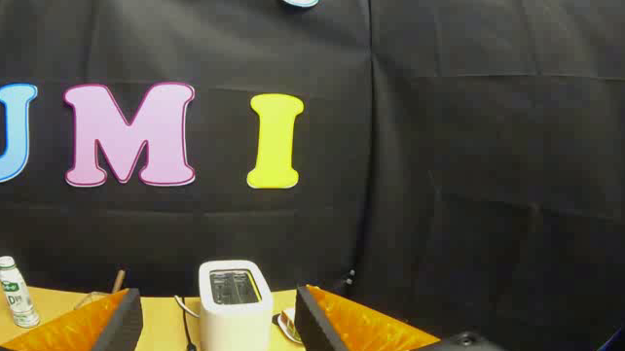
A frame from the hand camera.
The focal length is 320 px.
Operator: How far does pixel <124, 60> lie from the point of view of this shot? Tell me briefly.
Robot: Approximately 677 millimetres.
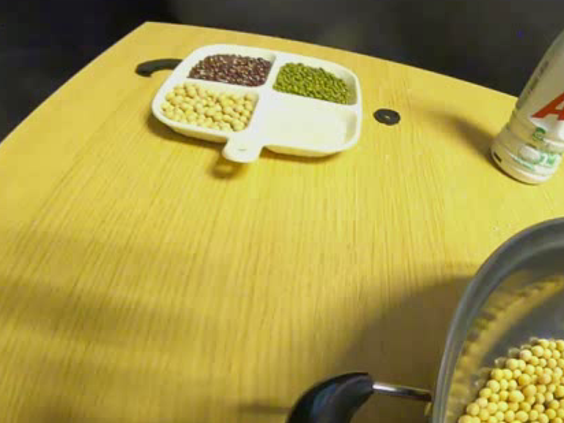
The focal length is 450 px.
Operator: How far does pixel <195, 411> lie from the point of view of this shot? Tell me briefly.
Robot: Approximately 164 millimetres.
